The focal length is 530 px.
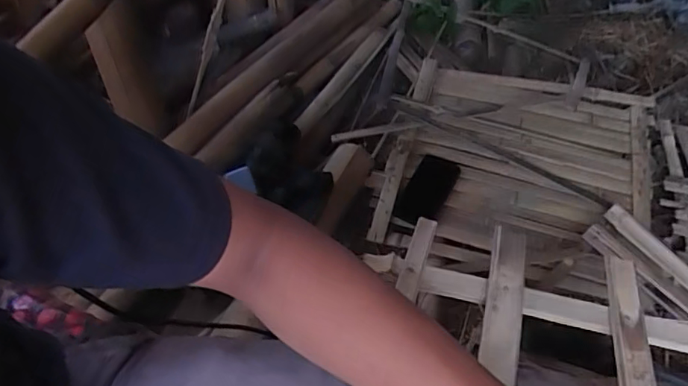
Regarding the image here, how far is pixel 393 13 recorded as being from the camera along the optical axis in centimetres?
132.2

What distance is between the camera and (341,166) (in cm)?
107.2

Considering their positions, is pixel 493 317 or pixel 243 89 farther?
pixel 243 89

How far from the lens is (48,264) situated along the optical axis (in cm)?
26.7

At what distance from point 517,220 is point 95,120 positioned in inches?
34.68

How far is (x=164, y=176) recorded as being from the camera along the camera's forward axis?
0.961 feet

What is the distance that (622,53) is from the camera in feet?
5.031

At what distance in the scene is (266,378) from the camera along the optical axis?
399mm

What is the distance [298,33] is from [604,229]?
2.532ft

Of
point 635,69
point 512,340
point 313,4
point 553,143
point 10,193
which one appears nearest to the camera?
point 10,193

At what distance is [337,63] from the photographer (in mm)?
1208

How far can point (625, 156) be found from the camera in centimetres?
110.4

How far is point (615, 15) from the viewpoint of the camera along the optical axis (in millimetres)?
1669

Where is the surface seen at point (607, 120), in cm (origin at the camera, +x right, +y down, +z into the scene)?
(57.8, -15.9, 116.4)

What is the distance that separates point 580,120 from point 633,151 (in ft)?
0.406

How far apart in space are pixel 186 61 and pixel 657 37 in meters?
1.343

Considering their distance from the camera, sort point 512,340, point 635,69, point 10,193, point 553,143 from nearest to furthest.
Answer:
point 10,193
point 512,340
point 553,143
point 635,69

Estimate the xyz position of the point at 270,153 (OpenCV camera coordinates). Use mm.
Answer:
(-142, -76, 1026)

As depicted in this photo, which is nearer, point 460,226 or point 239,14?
point 460,226

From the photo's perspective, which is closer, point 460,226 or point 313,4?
point 460,226

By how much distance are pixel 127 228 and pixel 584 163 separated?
99.8 centimetres

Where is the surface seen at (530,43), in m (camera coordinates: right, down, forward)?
(0.511, -0.409, 1.452)

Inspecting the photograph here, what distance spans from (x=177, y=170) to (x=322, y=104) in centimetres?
88.0
